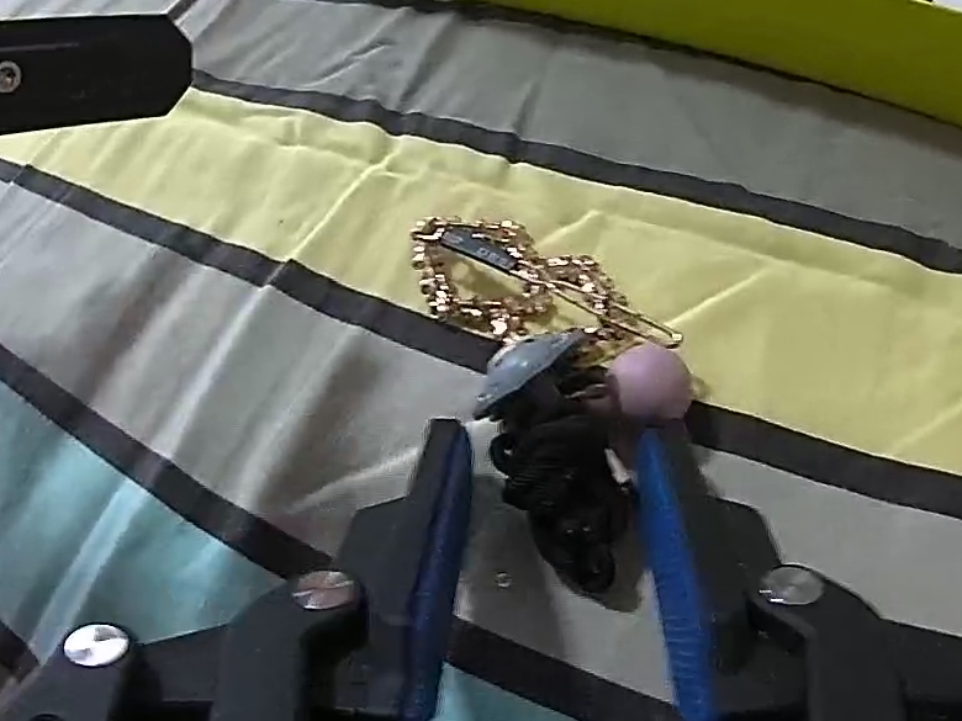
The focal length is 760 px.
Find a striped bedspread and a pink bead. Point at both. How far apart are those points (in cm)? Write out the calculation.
Striped bedspread: at (36, 386), depth ≈ 15.0 cm
Pink bead: at (653, 381), depth ≈ 12.5 cm
Difference in the image plane ≈ 14.1 cm
Depth difference = 15.0 - 12.5 = 2.5 cm
Total distance = √(difference in the image plane² + depth difference²) = √(14.1² + 2.5²) = 14.3 cm
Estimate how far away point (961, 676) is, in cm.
6.4
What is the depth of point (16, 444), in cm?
14.1
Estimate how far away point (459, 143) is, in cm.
18.1
